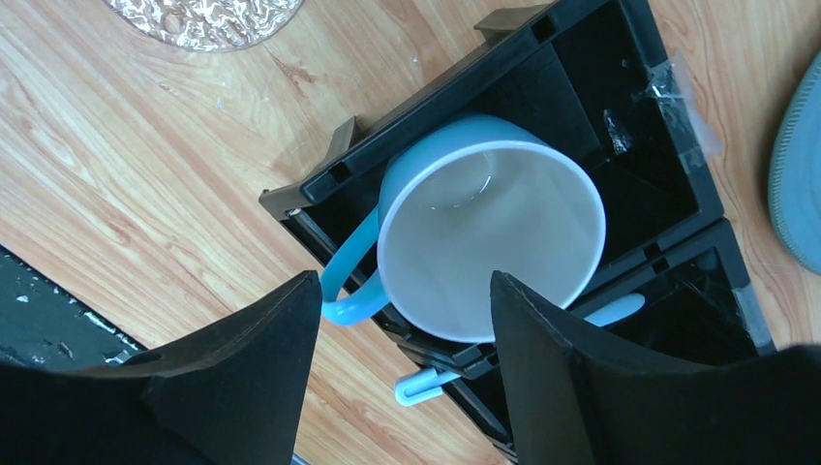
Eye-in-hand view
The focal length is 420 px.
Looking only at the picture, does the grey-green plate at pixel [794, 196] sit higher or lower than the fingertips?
higher
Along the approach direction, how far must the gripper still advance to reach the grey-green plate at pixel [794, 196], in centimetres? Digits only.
9.6
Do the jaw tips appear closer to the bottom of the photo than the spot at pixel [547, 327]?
no
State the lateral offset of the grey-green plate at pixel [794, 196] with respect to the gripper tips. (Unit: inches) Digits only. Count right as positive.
9.6
